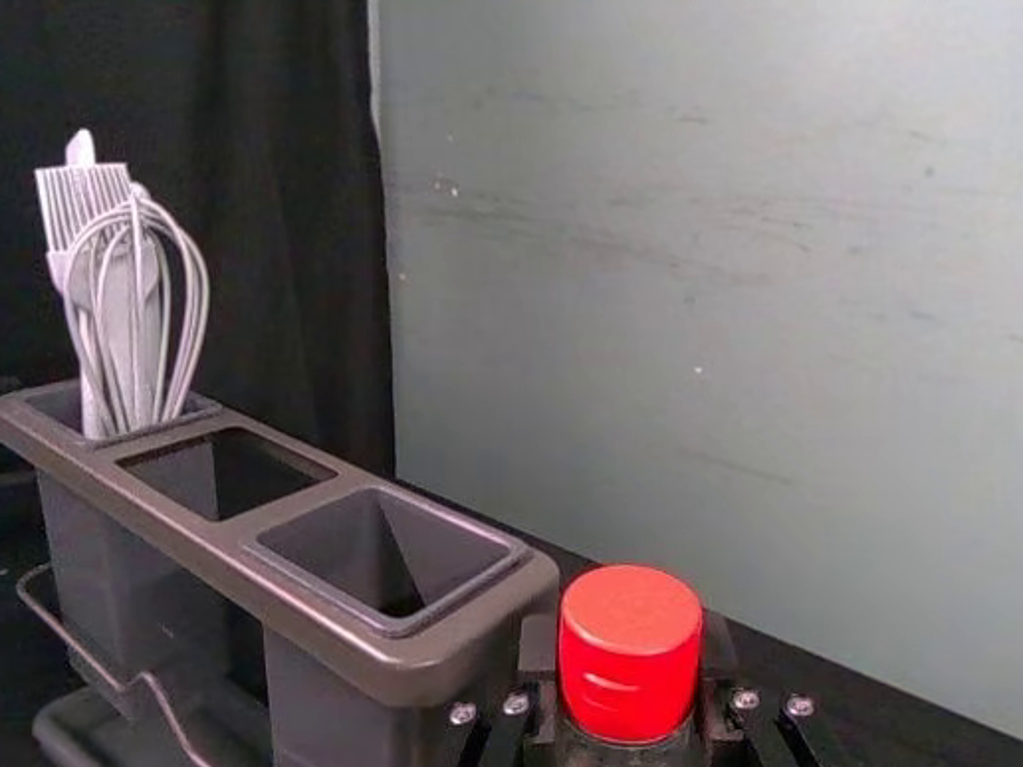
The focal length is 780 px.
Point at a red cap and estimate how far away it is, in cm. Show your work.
Position in the image: (629, 641)
Opposite edges: (631, 565), (631, 746)
Size in the image = 746 - 565 = 181 px
Physical size ≈ 3.0 cm
Distance = focal length · physical size / size in the image = 780 · 3.0 / 181 = 12.9 cm
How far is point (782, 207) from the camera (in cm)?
68.2
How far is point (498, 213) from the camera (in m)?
0.860
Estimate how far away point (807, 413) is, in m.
0.714
